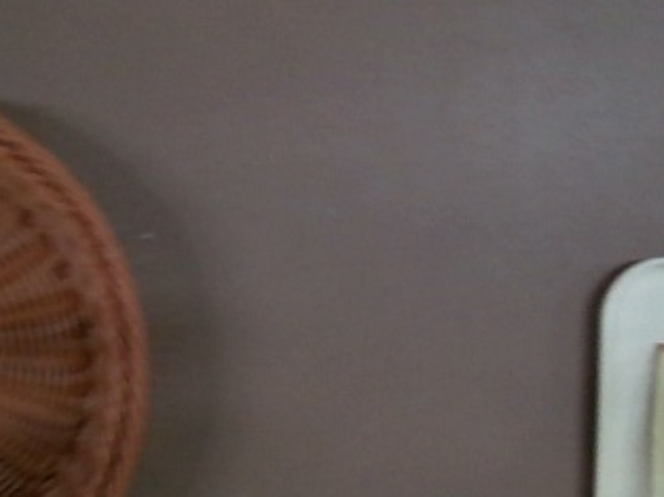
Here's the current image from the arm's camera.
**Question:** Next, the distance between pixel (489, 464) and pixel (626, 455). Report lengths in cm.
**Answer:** approx. 7.6 cm

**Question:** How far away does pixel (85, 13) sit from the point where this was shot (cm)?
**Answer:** approx. 43.6 cm

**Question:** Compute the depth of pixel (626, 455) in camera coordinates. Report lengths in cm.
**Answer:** approx. 47.1 cm

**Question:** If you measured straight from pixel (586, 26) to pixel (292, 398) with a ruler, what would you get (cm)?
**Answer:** approx. 25.9 cm

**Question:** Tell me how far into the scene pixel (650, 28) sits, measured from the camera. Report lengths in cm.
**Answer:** approx. 46.1 cm

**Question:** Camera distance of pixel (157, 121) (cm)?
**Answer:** approx. 44.3 cm

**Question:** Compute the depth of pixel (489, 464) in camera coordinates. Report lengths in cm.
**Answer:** approx. 46.9 cm

